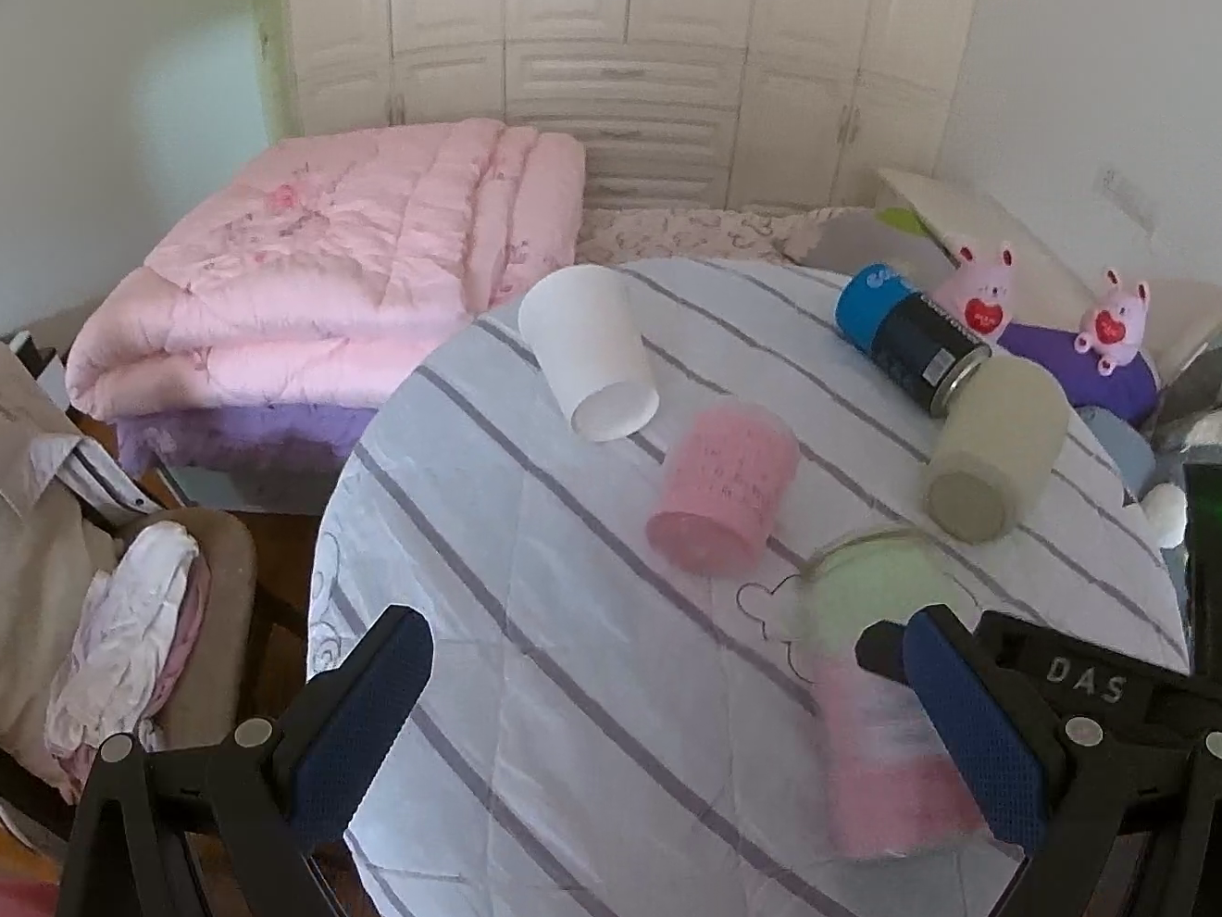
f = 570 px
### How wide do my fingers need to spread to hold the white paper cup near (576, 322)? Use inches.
2.3 inches

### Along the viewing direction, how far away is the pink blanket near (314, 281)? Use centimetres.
69.6 centimetres

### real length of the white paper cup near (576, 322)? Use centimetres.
10.3 centimetres

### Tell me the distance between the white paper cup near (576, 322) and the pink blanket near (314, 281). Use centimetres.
62.8 centimetres

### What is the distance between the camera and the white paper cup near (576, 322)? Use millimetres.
307 millimetres

